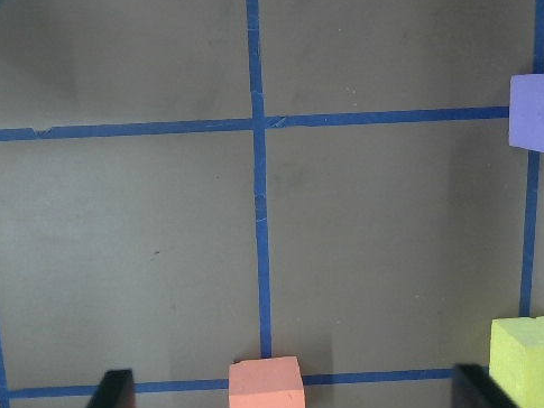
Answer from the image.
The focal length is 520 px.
Question: For this image, determine the depth of the spot at pixel <343, 297>. Reply in plain English.
Answer: Approximately 0.475 m.

Question: Need depth of the spot at pixel <398, 43> from the camera. Reply in plain English.
Answer: Depth: 0.433 m.

Question: Does the spot at pixel <402, 376> fall at a range of less than 0.21 m from the camera?
Answer: no

Question: Distance from the spot at pixel <343, 297> to the spot at pixel <99, 283>? Reply in plain English.
Answer: They're about 0.219 m apart.

Question: Depth of the spot at pixel <406, 181> from the viewer? Reply in plain English.
Answer: 0.456 m.

